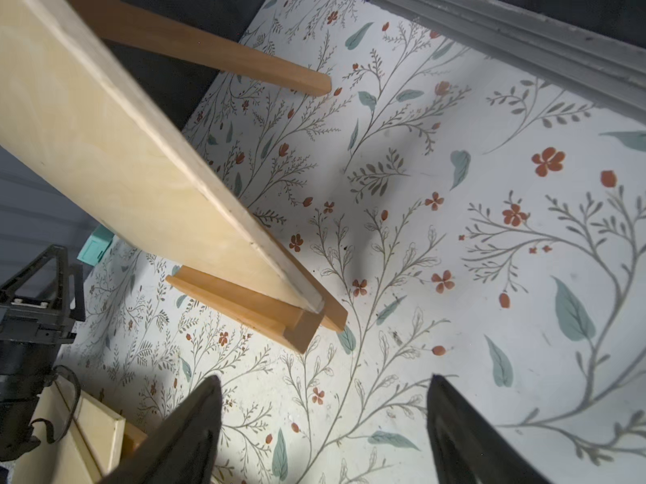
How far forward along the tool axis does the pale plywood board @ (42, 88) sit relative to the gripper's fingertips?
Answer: 0.051m.
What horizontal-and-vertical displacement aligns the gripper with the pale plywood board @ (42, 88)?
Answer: 0.108m left, then 0.089m up.
